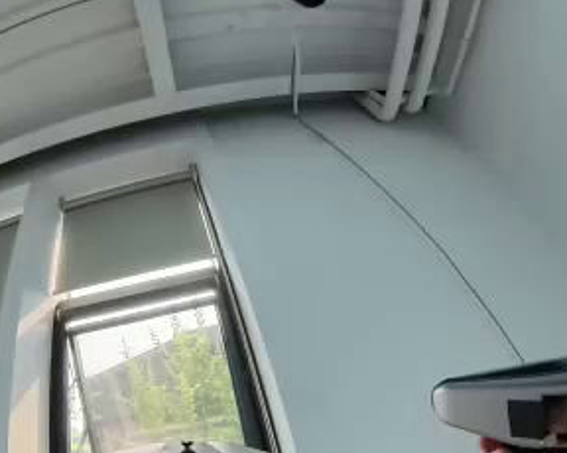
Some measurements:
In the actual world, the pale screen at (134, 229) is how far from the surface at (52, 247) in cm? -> Approx. 39.8 centimeters.
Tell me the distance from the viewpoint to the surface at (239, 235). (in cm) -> Approx. 102.2 centimeters.
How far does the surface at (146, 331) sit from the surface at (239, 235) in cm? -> Approx. 60.2 centimeters.
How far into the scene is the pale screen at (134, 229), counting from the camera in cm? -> Approx. 126.1 centimeters.
